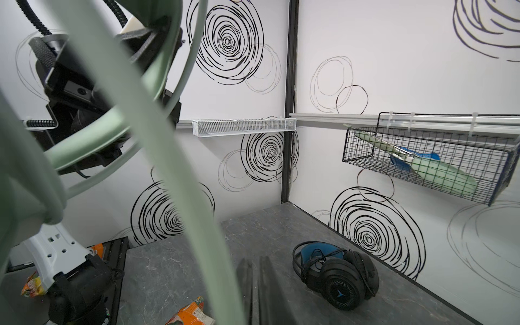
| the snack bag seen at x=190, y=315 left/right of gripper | left |
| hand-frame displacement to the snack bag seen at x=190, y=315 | left: 126 mm, down: 340 mm and forward: 138 mm |
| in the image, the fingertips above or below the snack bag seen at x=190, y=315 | above |
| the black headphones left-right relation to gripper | right |
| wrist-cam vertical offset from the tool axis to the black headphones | down: 322 mm |
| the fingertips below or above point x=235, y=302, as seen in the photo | above |
